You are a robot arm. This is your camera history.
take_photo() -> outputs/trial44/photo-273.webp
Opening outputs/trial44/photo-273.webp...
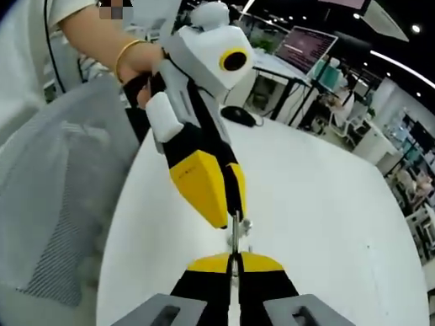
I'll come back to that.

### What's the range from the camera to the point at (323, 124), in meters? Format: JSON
{"result_m": 2.111}

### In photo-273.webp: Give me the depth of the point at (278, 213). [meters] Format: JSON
{"result_m": 0.321}

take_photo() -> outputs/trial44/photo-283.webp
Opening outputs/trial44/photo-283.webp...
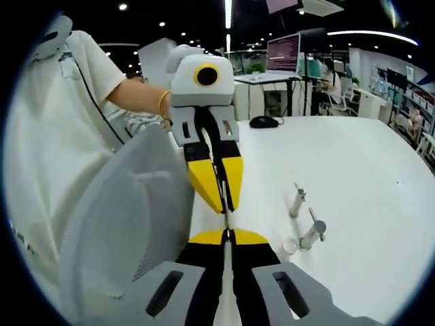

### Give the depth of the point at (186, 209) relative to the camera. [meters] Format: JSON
{"result_m": 0.282}

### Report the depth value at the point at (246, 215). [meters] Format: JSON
{"result_m": 0.244}

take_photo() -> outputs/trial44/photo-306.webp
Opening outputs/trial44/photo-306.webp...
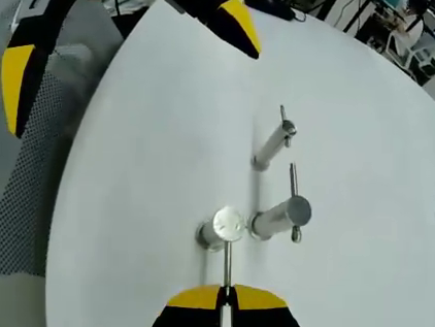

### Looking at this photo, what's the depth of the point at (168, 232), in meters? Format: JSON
{"result_m": 0.166}

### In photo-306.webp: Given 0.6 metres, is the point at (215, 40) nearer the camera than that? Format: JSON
{"result": true}

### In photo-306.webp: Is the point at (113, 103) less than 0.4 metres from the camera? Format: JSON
{"result": true}

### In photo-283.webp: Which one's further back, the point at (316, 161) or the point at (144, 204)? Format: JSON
{"result": "point at (316, 161)"}

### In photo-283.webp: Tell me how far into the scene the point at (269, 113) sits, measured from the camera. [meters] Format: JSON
{"result_m": 2.499}

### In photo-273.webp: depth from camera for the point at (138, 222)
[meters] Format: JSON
{"result_m": 0.234}

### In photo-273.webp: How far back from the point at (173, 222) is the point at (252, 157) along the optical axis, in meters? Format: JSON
{"result_m": 0.172}

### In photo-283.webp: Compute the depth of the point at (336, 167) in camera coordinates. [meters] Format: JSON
{"result_m": 0.293}

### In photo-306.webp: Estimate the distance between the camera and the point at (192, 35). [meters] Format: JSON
{"result_m": 0.281}

